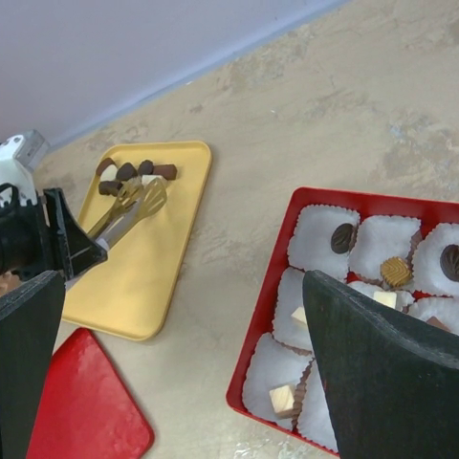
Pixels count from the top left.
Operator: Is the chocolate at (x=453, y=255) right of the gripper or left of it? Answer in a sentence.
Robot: To bring the tool in line with the chocolate at (x=453, y=255), nudge it right.
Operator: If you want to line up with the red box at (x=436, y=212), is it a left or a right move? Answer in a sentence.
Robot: For alignment with the red box at (x=436, y=212), the direction of travel is right.
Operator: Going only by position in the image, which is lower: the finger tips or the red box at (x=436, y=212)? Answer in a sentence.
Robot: The finger tips are lower in the image.
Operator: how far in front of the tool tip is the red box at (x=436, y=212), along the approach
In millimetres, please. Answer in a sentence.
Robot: The along-axis distance from the fingertips to the red box at (x=436, y=212) works out to 196 mm.
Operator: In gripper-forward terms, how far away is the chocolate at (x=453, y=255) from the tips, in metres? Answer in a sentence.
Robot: The forward distance from the fingertips along the gripper's axis to the chocolate at (x=453, y=255) is 0.16 m.
